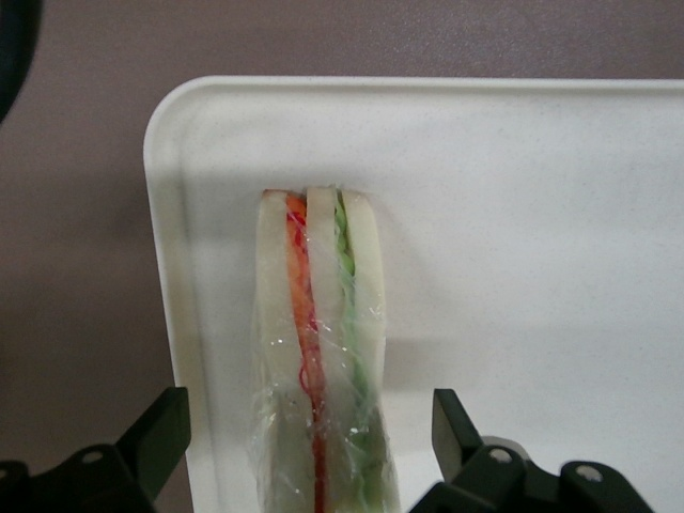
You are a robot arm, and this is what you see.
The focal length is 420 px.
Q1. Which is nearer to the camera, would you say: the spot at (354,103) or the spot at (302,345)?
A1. the spot at (302,345)

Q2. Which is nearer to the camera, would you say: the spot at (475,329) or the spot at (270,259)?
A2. the spot at (270,259)

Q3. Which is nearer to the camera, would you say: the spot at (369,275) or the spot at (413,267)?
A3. the spot at (369,275)

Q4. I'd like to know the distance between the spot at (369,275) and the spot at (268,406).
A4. 6.1 cm

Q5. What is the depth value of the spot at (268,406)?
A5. 14.4 cm

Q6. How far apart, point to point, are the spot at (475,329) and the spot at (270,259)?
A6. 10.7 cm

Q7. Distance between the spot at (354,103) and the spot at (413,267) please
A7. 7.8 cm

